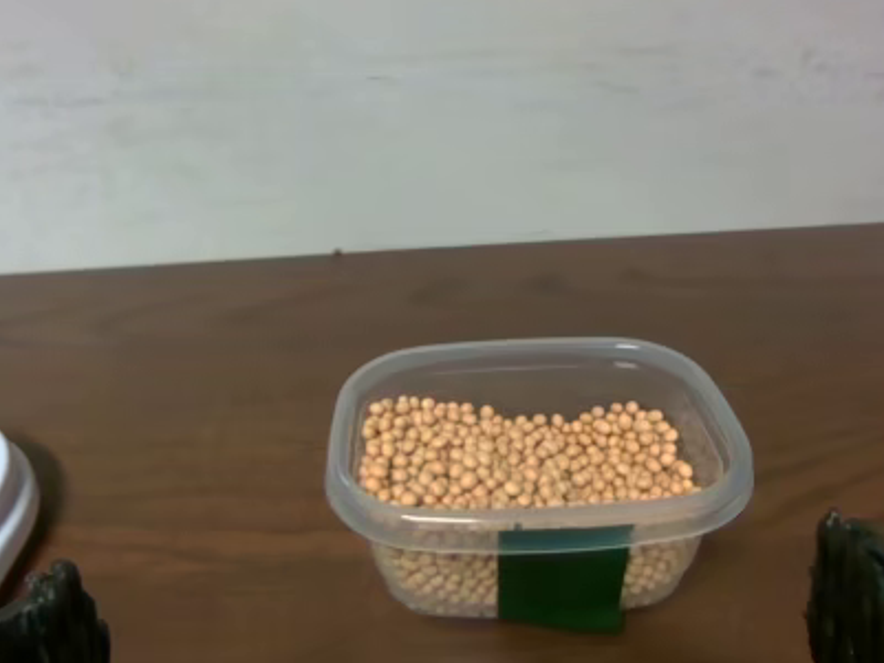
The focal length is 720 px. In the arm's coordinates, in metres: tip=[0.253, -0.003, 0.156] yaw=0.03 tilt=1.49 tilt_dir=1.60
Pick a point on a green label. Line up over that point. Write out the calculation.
Green label: pixel (563, 578)
Going straight down, the gripper lands: below the picture
Error right in the picture ≈ 0.045 m
Error up in the picture ≈ 0.125 m
Picture right, in the arm's axes = (cos(yaw), sin(yaw)) = (cos(0.03), sin(0.03)) = (1.000, 0.030)
Picture up, in the arm's axes = (-sin(yaw), cos(yaw)) = (-0.030, 1.000)
Move = error right × picture right + error up × picture up = 0.045 × (1.000, 0.030) + 0.125 × (-0.030, 1.000) = (0.041, 0.126) m
New position = tip + move = (0.253, -0.003) + (0.041, 0.126) = (0.294, 0.123) m
Distance to move = √(0.041² + 0.126²) = 0.133 m
Lined up to begin with (within 0.02 m)? 0.133 ≥ 0.02, so no
